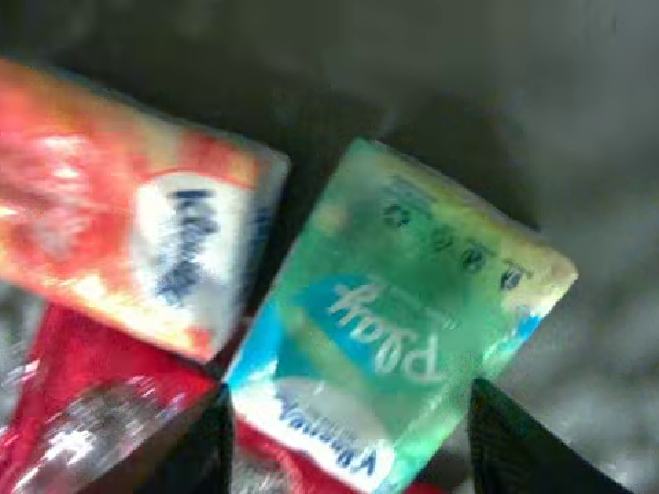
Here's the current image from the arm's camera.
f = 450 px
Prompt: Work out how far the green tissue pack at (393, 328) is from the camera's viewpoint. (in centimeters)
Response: Somewhere near 9.6 cm.

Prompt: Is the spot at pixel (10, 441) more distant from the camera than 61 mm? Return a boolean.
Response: True

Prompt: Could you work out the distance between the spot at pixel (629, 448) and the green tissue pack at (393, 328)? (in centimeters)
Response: They're about 8.4 cm apart.

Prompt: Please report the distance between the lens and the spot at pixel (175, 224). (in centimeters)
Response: Roughly 9.9 cm from the viewpoint.

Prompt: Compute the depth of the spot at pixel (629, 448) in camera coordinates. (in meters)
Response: About 0.119 m from the camera.

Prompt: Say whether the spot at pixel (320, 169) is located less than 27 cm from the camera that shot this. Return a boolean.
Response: True

